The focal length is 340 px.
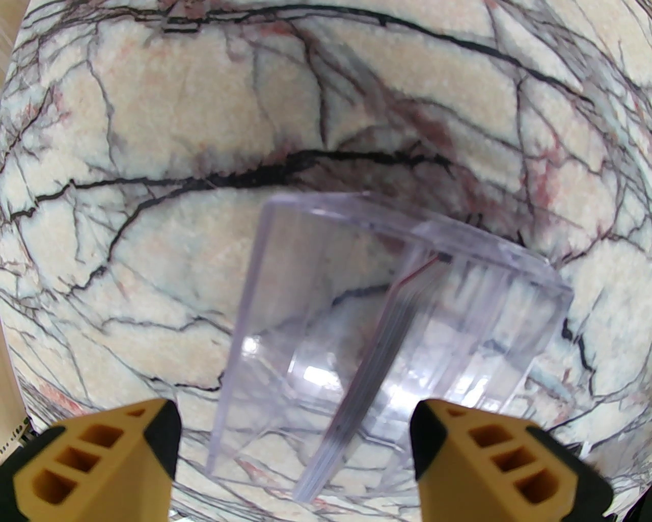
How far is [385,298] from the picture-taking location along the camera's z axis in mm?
138

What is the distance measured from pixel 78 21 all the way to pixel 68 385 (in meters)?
0.247

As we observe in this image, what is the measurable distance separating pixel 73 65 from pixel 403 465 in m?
0.296

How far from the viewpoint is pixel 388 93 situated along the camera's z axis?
0.118m

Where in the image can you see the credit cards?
(357,377)

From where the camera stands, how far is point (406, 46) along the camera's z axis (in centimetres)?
11.1

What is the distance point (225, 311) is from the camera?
0.498ft

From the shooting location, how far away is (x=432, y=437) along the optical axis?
0.075 m

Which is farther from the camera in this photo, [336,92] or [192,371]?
[192,371]

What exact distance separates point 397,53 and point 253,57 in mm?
58

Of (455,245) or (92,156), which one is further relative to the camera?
(92,156)

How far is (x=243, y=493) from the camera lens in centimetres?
18.8

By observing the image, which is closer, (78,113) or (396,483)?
(78,113)

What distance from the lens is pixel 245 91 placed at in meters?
0.126

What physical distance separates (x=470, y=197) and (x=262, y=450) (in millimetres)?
172

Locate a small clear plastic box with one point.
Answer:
(305, 285)

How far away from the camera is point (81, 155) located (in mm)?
146

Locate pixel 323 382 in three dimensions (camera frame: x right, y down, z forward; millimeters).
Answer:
(13, 62, 152)

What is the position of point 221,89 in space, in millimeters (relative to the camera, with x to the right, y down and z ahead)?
(-31, -66, 128)
